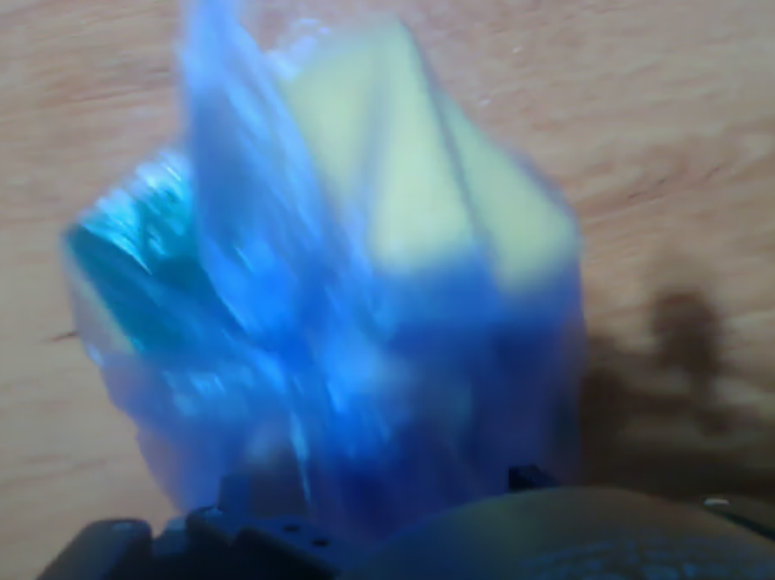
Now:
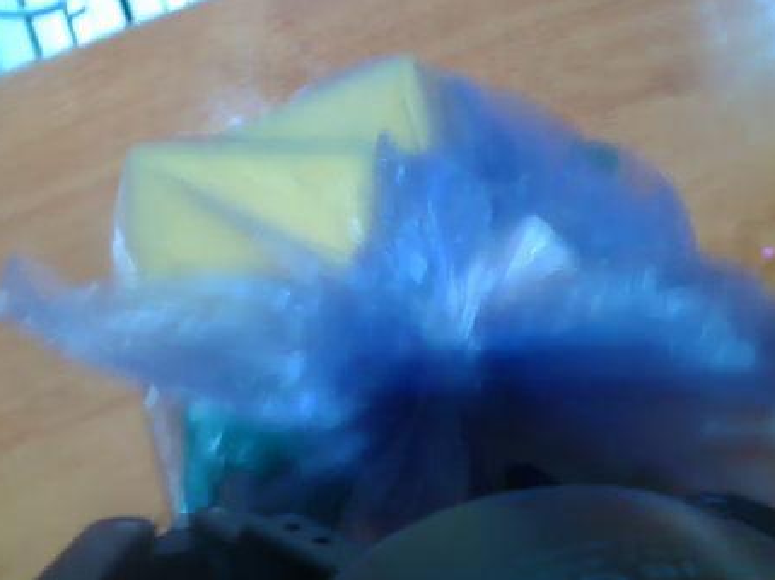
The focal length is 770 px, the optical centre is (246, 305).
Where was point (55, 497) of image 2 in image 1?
[15, 286]
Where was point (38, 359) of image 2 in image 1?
[15, 154]
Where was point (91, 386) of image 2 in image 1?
[61, 188]
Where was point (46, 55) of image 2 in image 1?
out of view
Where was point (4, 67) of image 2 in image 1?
out of view
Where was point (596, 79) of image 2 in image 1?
out of view
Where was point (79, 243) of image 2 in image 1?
[68, 46]
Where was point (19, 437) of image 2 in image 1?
out of view
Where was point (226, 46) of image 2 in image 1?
out of view
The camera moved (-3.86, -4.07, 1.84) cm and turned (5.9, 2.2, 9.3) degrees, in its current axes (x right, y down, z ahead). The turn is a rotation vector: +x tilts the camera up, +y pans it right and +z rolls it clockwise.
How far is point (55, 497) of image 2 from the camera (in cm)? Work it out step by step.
In image 1: (15, 286)
Lens distortion: small
Without the rotation = (15, 286) rotated by (-5.9, -2.2, -9.3) degrees = (-12, 406)
Parallax in y = 406 − 497 = -91 px
Pixels from centre = 406 − 305 = 101 px
Depth = (focal length × move down − pixels from centre × move ahead) / parallax = (770 × (-4.07) − 101 × 1.84) / (-91) = (-3133.9 − 185.84) / (-91) = -3319.74 / (-91) = 36.5 cm
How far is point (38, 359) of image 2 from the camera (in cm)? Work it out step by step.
In image 1: (15, 154)
Lens distortion: small
Without the rotation = (15, 154) rotated by (-5.9, -2.2, -9.3) degrees = (-30, 275)
Parallax in y = 275 − 359 = -84 px
Pixels from centre = 275 − 305 = -30 px
Depth = (focal length × move down − pixels from centre × move ahead) / parallax = (770 × (-4.07) − (-30) × 1.84) / (-84) = (-3133.9 − (-55.2)) / (-84) = -3078.7 / (-84) = 36.7 cm
